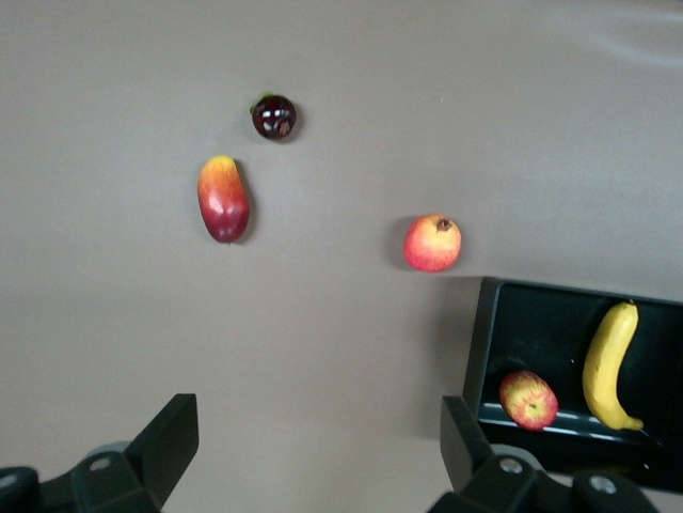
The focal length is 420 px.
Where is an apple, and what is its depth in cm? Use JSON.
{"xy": [528, 400], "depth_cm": 55.0}
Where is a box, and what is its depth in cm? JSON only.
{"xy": [485, 342], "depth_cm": 54.0}
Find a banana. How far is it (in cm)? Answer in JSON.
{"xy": [609, 364], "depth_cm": 56.3}
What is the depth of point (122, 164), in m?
0.620
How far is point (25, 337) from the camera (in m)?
0.660
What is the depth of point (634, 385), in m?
0.608
